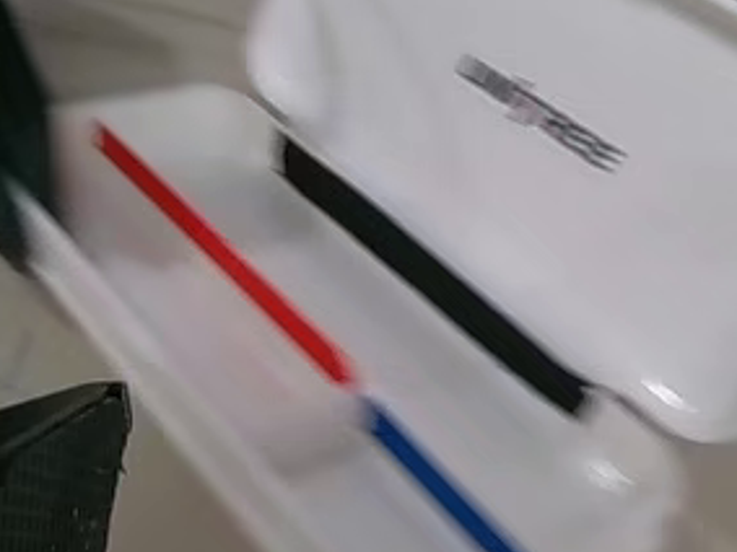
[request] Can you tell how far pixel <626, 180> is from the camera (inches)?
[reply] Roughly 9.7 in.
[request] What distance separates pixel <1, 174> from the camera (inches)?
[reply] Roughly 10.2 in.
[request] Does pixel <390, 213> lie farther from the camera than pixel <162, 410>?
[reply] Yes.
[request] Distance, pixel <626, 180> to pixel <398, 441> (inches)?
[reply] Roughly 3.3 in.
